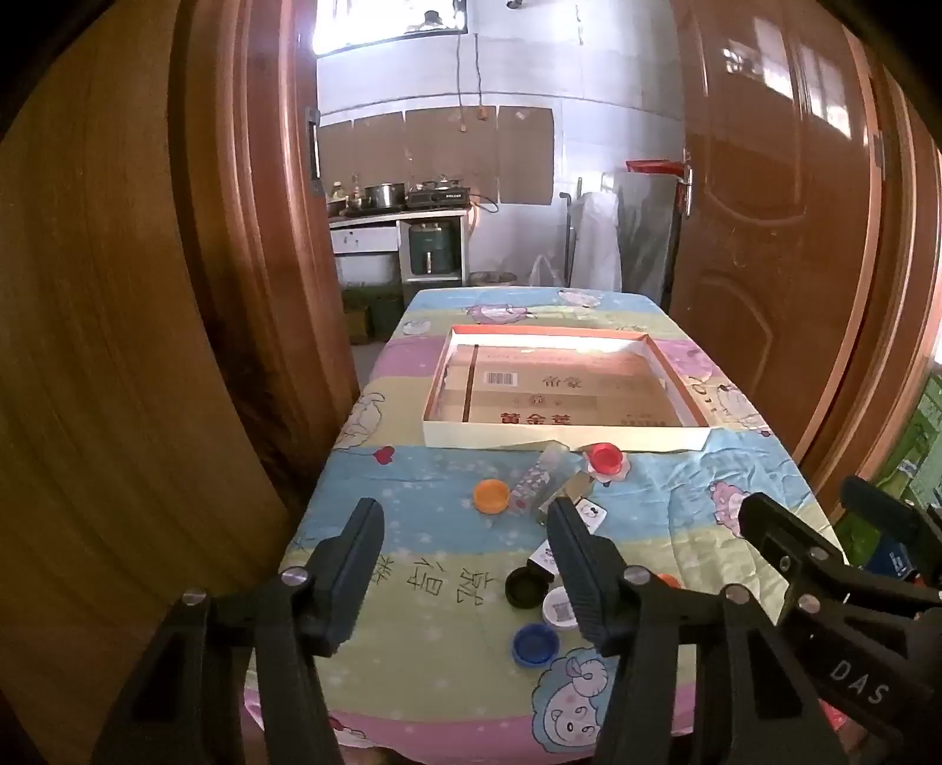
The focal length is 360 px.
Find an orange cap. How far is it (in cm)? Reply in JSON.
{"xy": [490, 495], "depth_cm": 29.4}
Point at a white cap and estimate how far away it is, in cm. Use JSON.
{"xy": [560, 608], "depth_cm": 21.6}
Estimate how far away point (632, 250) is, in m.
1.603
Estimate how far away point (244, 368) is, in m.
0.277
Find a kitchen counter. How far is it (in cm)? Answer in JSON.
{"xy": [395, 216], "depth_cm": 156.3}
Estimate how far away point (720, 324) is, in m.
0.822
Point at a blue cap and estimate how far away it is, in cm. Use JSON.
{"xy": [534, 643], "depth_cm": 19.5}
